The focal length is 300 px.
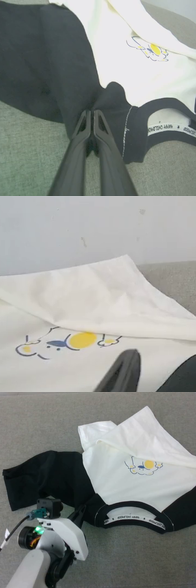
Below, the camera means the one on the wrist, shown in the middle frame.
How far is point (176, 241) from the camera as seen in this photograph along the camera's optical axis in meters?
0.57

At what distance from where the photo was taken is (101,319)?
0.31 metres

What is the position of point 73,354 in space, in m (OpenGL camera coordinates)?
(-0.020, -0.052, -0.277)

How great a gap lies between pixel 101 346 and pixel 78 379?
40mm

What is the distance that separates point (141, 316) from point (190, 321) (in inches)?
1.97

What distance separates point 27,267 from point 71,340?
0.42 meters

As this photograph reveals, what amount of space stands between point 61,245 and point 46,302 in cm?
31.8

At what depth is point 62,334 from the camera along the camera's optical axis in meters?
0.31

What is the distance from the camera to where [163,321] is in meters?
0.28

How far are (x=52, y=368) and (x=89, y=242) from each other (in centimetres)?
39.4

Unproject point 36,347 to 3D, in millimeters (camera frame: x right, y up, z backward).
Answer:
(-52, -48, -295)

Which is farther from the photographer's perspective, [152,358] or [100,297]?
[100,297]

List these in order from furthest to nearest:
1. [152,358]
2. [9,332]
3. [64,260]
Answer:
[64,260], [9,332], [152,358]

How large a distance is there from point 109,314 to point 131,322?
0.112 ft

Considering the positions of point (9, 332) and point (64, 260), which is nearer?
point (9, 332)

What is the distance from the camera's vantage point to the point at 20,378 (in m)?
0.26

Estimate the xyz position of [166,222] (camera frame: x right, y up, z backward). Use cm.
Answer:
(12.1, 13.3, -55.8)

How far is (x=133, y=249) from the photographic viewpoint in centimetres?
60.4

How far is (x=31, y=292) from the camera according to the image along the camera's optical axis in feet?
1.17

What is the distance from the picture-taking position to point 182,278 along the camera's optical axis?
0.38 meters

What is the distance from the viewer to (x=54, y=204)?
60.8 cm

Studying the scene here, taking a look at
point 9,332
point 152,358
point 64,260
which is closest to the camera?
point 152,358
